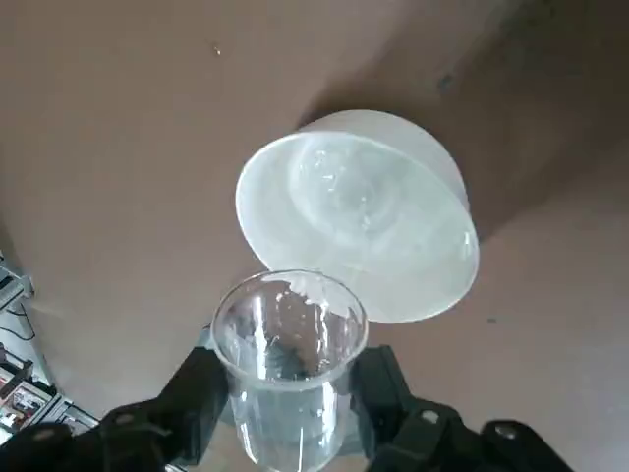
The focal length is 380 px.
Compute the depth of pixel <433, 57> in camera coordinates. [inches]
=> The camera is 6.1 inches from pixel <433, 57>.
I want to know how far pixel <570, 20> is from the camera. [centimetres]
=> It's about 13.0 centimetres away.
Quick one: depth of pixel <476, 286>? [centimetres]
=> Maybe 23.2 centimetres.
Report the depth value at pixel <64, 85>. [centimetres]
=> It's about 25.2 centimetres away.
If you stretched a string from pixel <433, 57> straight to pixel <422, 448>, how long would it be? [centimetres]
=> Somewhere around 14.3 centimetres.
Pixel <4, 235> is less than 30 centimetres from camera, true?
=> nope
